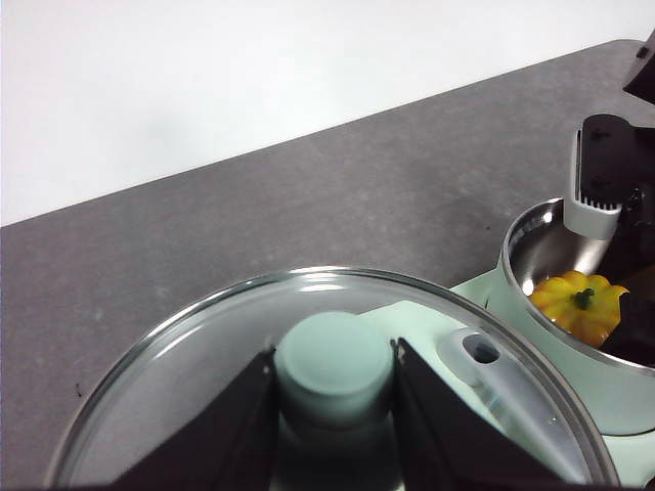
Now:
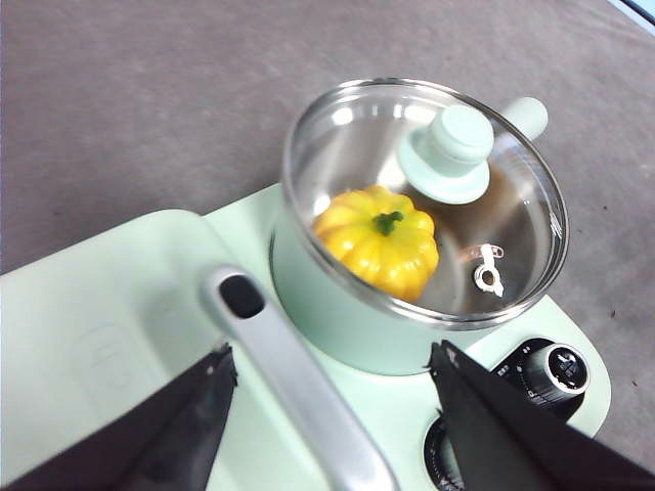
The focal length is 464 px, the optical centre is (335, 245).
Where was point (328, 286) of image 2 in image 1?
[546, 342]
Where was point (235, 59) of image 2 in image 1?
[433, 185]
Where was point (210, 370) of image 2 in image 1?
on the gripper
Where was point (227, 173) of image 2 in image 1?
[434, 270]
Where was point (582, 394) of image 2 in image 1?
out of view
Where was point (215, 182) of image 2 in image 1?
[425, 277]
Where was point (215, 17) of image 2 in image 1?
[415, 156]
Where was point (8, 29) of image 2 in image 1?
[277, 176]
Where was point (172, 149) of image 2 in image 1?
[391, 253]
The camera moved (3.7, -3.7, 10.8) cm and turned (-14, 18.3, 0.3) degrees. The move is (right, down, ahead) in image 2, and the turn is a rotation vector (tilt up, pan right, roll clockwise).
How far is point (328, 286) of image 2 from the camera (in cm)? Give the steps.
In image 1: (546, 342)
Lens distortion: small
Corrected for the turn = (546, 342) rotated by (14, -18.3, -0.3) degrees = (382, 222)
Disparity in y = 222 - 286 = -64 px
Pixels from centre = 222 - 245 = -23 px
Depth = (focal length × move down - pixels from centre × move ahead) / disparity = (464 × (-3.7) - (-23) × 10.8) / (-64) = (-1716.8 - (-248.4)) / (-64) = -1468.4 / (-64) = 22.9 cm
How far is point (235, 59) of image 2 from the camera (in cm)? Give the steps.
In image 1: (433, 185)
Lens distortion: small
Corrected for the turn = (433, 185) rotated by (14, -18.3, -0.3) degrees = (283, 64)
Disparity in x = 283 - 235 = 48 px
Pixels from centre = 283 - 335 = -52 px
Depth = (focal length × move right - pixels from centre × move ahead) / disparity = (464 × 3.7 - (-52) × 10.8) / 48 = (1716.8 - (-561.6)) / 48 = 2278.4 / 48 = 47.5 cm
